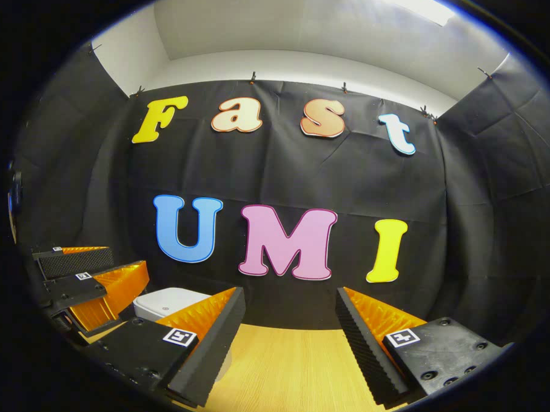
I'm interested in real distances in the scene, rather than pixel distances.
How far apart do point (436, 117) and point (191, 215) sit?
5.414ft

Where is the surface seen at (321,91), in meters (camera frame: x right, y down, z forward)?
(0.242, -0.708, 0.853)

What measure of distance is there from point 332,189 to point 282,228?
256mm

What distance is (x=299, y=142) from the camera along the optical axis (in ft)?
2.52

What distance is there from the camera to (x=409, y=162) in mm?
731

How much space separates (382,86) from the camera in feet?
3.25

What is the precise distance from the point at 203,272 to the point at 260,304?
0.28m

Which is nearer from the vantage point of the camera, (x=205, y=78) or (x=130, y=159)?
(x=130, y=159)

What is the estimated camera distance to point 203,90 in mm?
825

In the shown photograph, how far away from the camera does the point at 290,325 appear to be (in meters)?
0.69

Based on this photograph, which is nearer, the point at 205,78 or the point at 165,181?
the point at 165,181

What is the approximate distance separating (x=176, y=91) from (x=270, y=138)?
0.70 meters

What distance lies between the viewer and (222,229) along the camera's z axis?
72.4 cm

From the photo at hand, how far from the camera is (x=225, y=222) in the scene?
725mm

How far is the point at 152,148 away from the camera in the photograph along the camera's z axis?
2.456 ft

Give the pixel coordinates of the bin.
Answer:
(168,302)

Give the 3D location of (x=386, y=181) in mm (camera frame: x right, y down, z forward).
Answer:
(471, -120, 713)

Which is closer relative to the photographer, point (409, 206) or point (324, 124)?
point (409, 206)
